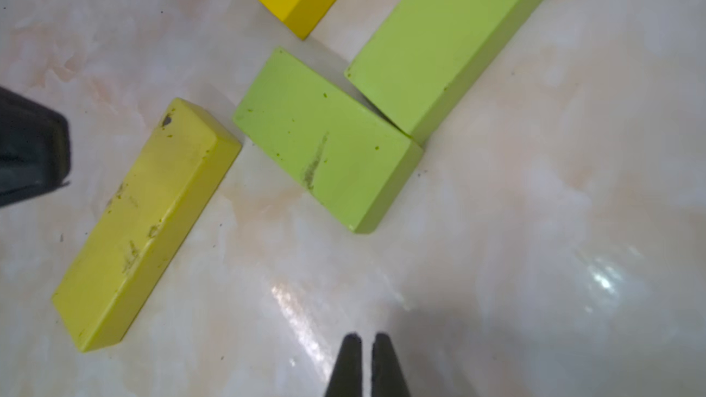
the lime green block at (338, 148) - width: 1.1 inches.
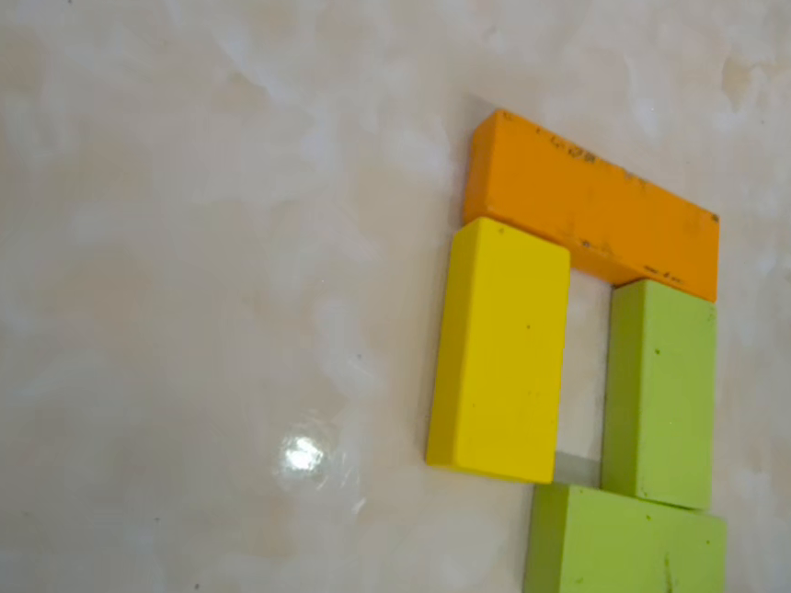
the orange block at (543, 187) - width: 1.2 inches.
